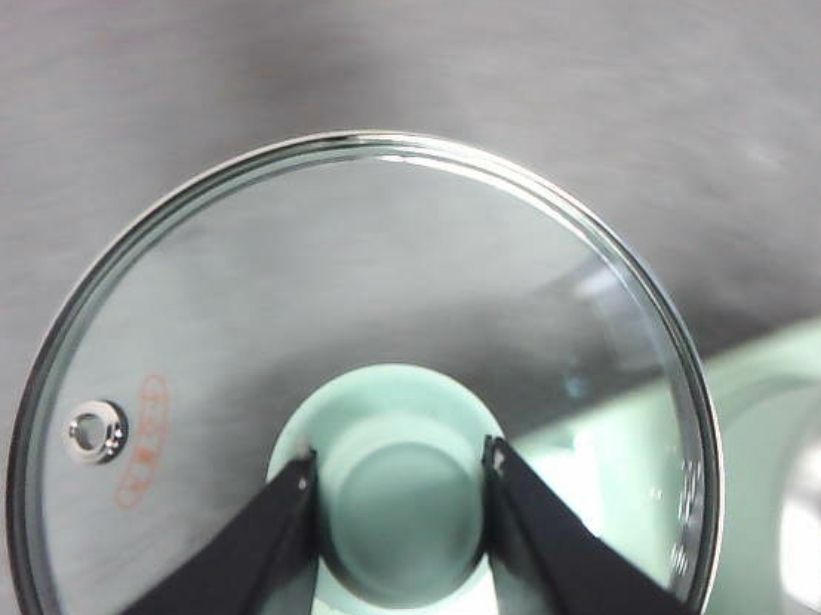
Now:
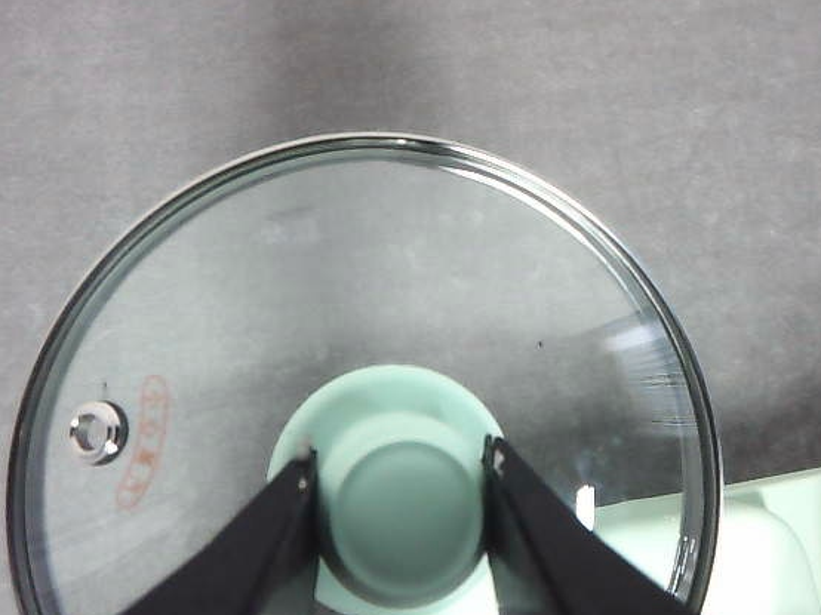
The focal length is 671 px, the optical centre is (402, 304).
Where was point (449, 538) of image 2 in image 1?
moved
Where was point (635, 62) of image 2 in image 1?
[415, 25]
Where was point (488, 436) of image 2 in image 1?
on the gripper
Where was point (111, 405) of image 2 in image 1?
moved
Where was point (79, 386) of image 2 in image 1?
moved
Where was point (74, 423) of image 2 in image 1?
moved
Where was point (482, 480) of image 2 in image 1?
on the gripper
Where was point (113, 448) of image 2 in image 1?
moved
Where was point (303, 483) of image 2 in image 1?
on the gripper
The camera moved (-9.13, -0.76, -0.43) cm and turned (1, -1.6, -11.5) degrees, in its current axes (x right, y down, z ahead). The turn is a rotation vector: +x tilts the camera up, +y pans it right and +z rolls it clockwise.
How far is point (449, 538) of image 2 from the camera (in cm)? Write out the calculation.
In image 1: it moved, so can't triangulate
Estimated depth ≈ 10.1 cm
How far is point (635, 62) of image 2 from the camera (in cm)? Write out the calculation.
In image 1: (415, 25)
Lens distortion: small
Without the rotation = (415, 25) rotated by (-1, 1.6, 11.5) degrees = (487, 48)
Shift in x = 487 - 635 = -148 px
Pixels from centre = 487 - 402 = 85 px
Depth = (focal length × move right - pixels from centre × move ahead) / shift = (671 × (-9.13) - 85 × (-0.43)) / (-148) = (-6126.23 - (-36.55)) / (-148) = -6089.68 / (-148) = 41.1 cm
